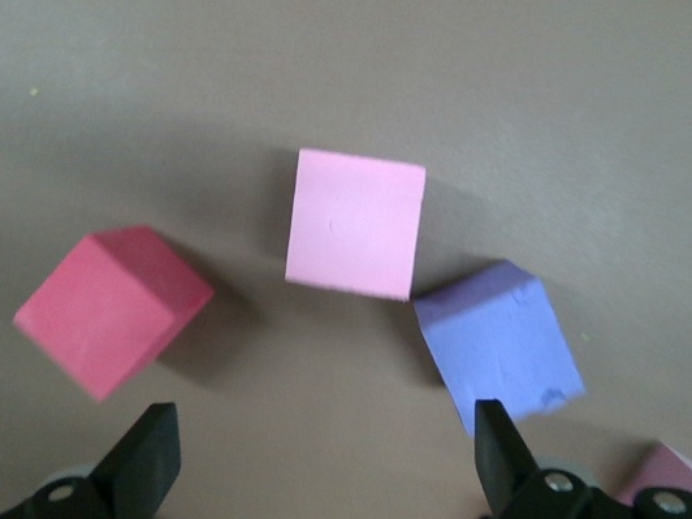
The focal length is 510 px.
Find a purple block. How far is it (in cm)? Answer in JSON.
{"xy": [492, 333], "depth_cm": 23.9}
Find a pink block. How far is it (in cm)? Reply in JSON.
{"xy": [121, 294], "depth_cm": 24.2}
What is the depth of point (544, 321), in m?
0.238
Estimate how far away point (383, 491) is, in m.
0.307
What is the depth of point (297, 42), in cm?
28.8
